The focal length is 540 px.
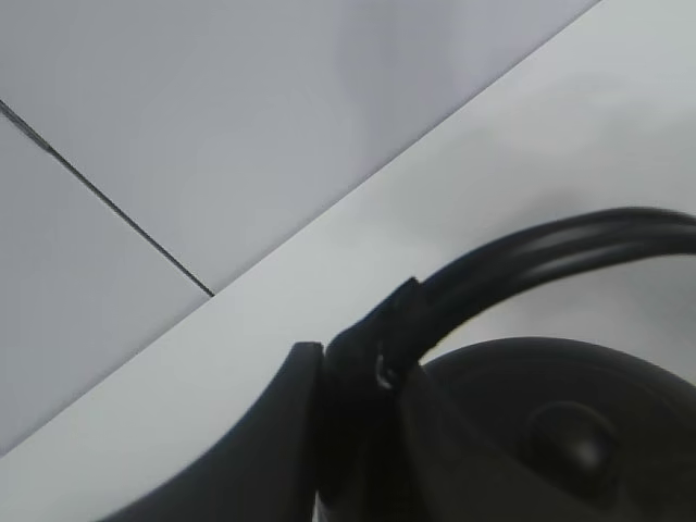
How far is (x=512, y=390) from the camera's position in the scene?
149mm

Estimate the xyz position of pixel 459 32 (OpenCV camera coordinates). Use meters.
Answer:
(0.092, -0.166, 0.438)

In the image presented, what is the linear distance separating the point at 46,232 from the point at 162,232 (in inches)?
3.02

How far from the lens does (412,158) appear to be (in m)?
0.455

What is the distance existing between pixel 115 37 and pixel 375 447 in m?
0.319

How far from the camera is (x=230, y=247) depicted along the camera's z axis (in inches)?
17.54

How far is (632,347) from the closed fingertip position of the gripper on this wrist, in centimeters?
19.4

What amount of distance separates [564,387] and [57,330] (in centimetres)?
39.1

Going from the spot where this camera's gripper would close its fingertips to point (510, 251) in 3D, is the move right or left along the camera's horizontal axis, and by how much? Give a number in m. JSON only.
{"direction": "right", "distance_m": 0.029}

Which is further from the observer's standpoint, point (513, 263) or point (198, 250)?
point (198, 250)

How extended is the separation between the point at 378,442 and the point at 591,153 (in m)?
0.317

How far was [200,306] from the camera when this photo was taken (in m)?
0.463

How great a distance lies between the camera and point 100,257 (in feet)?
1.316

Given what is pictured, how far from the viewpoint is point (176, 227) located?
41.5cm

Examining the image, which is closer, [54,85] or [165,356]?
[54,85]

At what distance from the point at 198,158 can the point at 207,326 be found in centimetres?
13.6

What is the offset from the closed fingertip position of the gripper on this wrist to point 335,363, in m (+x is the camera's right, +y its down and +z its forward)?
(-0.002, -0.008, -0.019)

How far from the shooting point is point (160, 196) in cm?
39.7

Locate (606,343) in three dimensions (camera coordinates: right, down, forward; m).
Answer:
(0.128, 0.052, 0.265)

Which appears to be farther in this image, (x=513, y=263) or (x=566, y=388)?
(x=566, y=388)

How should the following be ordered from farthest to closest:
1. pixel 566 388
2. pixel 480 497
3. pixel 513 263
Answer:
pixel 566 388 > pixel 513 263 > pixel 480 497

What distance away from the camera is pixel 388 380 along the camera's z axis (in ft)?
0.317

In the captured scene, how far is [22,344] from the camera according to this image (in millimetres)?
410

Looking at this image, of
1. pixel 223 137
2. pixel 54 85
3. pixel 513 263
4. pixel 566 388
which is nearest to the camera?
pixel 513 263

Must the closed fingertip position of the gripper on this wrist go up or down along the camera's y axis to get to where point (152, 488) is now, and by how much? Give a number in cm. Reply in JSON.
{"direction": "down", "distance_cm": 12.9}

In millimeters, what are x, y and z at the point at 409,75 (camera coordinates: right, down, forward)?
(52, -132, 437)

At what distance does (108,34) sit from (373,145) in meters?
0.215
